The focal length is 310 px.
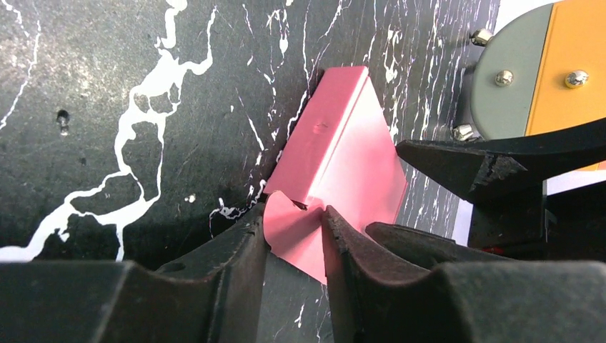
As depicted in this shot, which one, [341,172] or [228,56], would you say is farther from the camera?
[341,172]

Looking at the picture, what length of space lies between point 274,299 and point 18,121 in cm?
14.1

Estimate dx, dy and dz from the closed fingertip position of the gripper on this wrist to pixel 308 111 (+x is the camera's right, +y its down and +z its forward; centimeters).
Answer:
(0.8, -5.1, 1.2)

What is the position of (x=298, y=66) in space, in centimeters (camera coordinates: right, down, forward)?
(0.0, -5.4, 15.5)

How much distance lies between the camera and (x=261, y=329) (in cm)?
16.9

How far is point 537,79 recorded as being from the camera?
0.418 m

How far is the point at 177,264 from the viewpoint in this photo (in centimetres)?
7.8

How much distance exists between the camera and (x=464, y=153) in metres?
0.195

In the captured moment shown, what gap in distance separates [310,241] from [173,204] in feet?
0.227

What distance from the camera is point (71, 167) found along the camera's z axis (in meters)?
0.084

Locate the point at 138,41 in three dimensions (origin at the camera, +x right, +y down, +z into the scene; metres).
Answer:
(-0.048, -0.040, 0.092)

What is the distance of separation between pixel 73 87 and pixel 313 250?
119 mm

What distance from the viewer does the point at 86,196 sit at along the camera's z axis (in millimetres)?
88

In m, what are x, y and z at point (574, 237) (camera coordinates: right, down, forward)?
(0.145, 0.033, 0.159)

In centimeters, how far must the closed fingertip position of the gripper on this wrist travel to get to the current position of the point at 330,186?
2.2

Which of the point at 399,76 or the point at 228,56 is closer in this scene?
the point at 228,56

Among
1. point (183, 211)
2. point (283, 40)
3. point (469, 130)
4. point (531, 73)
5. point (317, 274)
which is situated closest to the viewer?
point (183, 211)

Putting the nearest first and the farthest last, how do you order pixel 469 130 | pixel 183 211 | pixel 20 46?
pixel 20 46 < pixel 183 211 < pixel 469 130

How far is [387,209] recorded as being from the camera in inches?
8.49

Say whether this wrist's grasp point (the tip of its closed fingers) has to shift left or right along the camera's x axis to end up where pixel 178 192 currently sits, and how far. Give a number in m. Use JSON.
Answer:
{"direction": "left", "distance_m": 0.041}

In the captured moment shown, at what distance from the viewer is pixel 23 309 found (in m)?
0.031

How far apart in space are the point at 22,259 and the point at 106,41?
62 millimetres

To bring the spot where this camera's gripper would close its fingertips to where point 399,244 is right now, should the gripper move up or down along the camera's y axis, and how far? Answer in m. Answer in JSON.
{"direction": "down", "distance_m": 0.022}

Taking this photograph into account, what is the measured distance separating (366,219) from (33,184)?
16.1 cm

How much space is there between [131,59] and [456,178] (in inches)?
8.07

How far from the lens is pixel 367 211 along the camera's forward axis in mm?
190

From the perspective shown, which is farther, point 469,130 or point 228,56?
point 469,130
